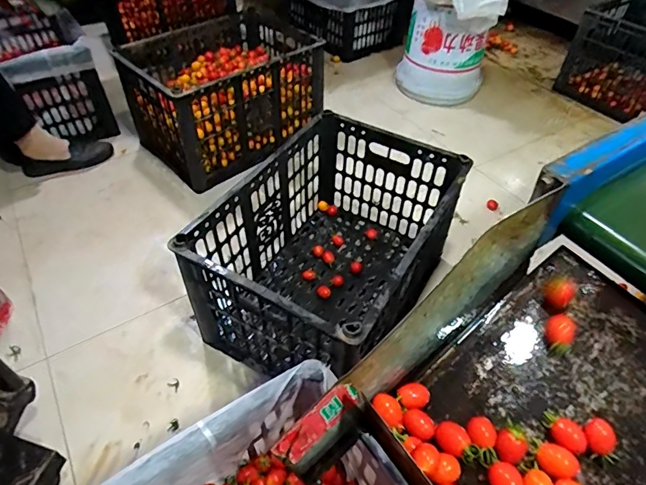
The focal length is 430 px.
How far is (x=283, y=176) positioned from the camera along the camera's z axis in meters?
0.901

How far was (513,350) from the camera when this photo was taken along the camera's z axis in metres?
0.410

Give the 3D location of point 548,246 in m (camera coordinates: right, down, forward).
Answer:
(0.238, 0.004, 0.457)

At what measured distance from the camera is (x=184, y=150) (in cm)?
117.5

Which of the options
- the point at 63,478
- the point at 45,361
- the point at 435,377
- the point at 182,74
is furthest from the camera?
the point at 182,74

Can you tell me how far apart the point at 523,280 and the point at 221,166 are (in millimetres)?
934

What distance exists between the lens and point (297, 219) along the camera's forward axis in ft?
3.422

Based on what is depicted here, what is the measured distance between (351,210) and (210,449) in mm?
690

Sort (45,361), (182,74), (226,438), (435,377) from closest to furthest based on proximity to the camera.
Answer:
(435,377) → (226,438) → (45,361) → (182,74)

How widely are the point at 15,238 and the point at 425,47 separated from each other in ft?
4.305

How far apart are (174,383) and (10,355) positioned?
0.334 metres

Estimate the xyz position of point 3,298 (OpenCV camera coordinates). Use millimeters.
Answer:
(-482, 85, 654)

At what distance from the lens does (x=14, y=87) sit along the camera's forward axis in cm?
112.3

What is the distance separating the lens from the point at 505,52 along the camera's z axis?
1789 millimetres

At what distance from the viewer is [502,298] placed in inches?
17.24

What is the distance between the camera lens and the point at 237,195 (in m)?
0.779

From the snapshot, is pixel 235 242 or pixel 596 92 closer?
pixel 235 242

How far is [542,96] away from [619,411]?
151.1 centimetres

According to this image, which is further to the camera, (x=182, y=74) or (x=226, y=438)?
(x=182, y=74)

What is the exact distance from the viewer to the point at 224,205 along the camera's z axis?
0.759 meters

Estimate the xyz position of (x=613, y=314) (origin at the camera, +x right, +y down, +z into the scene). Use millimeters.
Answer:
(274, 68, 407)

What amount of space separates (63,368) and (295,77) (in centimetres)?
90.7

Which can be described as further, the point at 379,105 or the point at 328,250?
the point at 379,105
